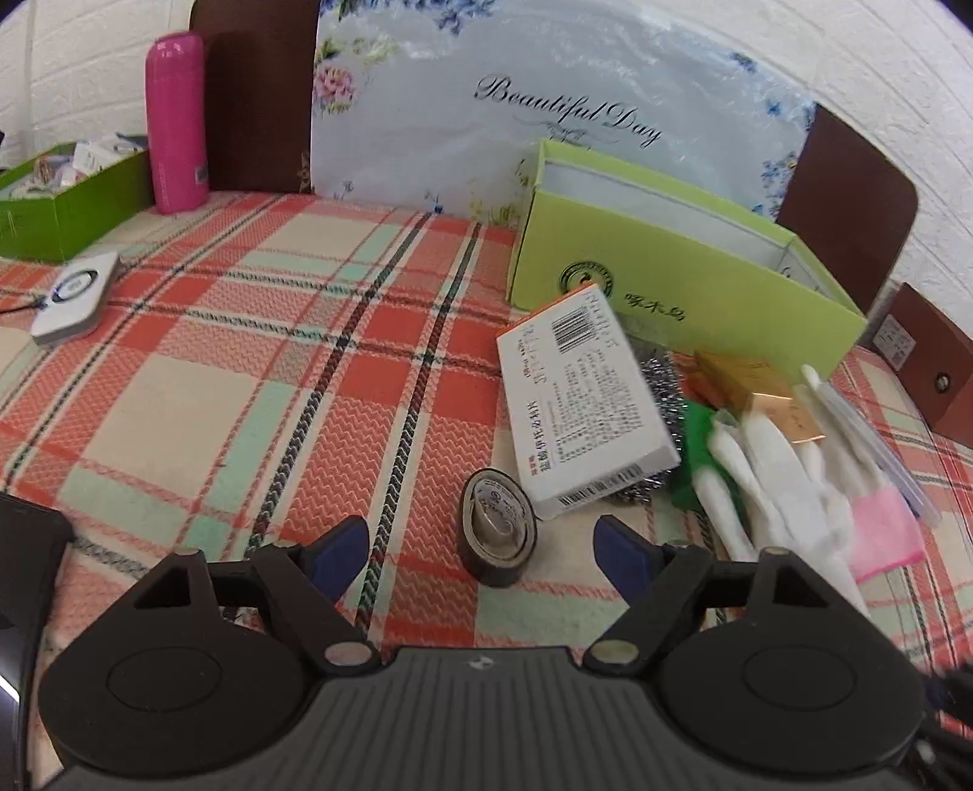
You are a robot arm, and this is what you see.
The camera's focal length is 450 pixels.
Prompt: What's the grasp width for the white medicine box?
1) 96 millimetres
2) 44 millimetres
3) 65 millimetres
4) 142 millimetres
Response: 3

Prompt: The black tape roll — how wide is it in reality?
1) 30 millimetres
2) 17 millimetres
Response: 1

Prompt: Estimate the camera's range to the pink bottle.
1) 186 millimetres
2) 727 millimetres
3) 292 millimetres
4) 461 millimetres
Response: 3

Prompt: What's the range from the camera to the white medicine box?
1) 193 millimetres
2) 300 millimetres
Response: 1

